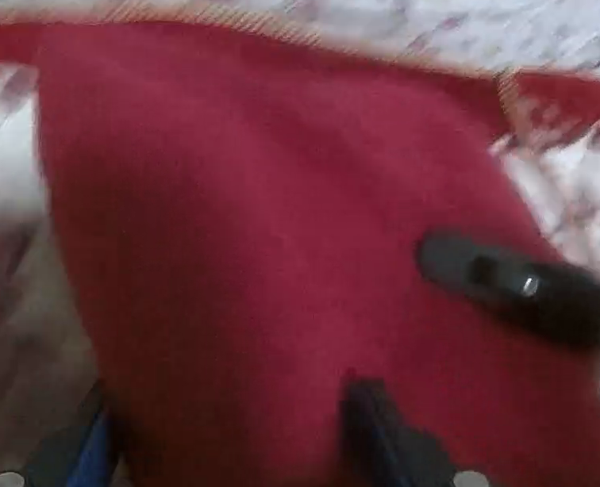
- Check which of the surface at x=465, y=486 and the surface at x=499, y=62 is farther from the camera. Reply in plain English.
- From the camera's viewpoint, the farther of the surface at x=465, y=486 and the surface at x=499, y=62 is the surface at x=499, y=62.
- what is distance of the surface at x=171, y=446 to the camera
(Unit: cm) A rough figure will do. Reply in plain English.
- From the look of it, the surface at x=171, y=446 is 11 cm from the camera.
- Compute the depth of the surface at x=578, y=139 in camera coordinates. (Unit: cm) A rough figure will do. Reply in plain English.
- Measured from the camera, the surface at x=578, y=139 is 50 cm away.
- The surface at x=5, y=157 — depth in cm? A rough figure will do. Reply in plain English.
- Measured from the camera, the surface at x=5, y=157 is 20 cm away.
- Checking: how far is the surface at x=287, y=442 from my camera right now in cm? A rough figure will do. Reply in plain English.
- The surface at x=287, y=442 appears at a camera distance of 10 cm.
- Camera-to-surface at x=115, y=345 range in cm? A rough figure will do. Reply in plain English.
- The range from the camera to the surface at x=115, y=345 is 12 cm.
- Find the distance between the surface at x=5, y=157 and the surface at x=115, y=345. (Unit: cm) A rough figure will do. Reply in plain English.
- The distance from the surface at x=5, y=157 to the surface at x=115, y=345 is 14 cm.
- Can you estimate how far the surface at x=171, y=446 is from the surface at x=465, y=486 in cm? A rough figure will do. Reply in plain English.
- The vector from the surface at x=465, y=486 to the surface at x=171, y=446 has a length of 7 cm.
